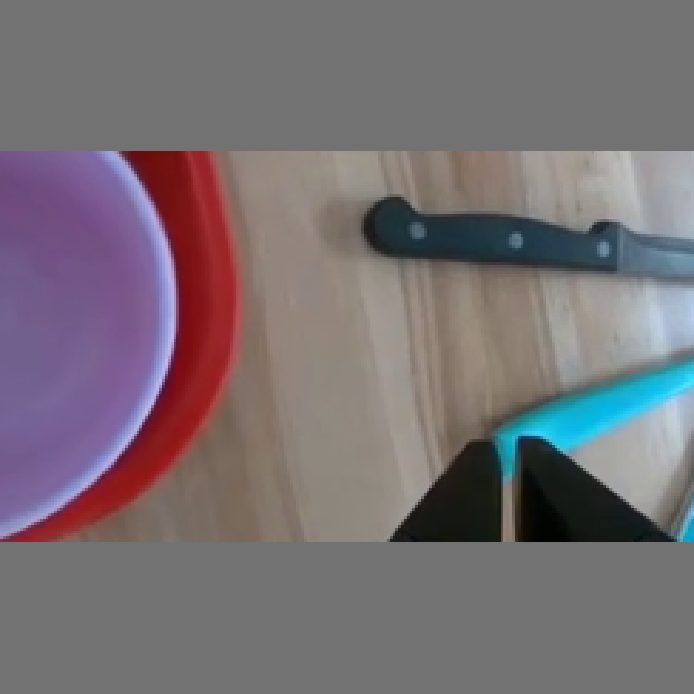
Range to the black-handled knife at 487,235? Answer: 25.3 cm
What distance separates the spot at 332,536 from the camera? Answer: 24.5 cm
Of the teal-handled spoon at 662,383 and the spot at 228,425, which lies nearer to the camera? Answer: the spot at 228,425
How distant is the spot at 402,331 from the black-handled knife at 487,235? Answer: 4.6 cm
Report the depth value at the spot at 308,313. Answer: 24.4 cm
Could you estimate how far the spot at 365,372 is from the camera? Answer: 25.0 cm
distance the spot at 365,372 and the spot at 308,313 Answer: 2.9 cm
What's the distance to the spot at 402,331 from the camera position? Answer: 25.5 cm
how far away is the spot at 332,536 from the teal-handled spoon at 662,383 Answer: 14.8 cm
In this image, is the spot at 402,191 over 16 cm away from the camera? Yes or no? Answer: yes
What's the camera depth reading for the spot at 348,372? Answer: 24.8 cm
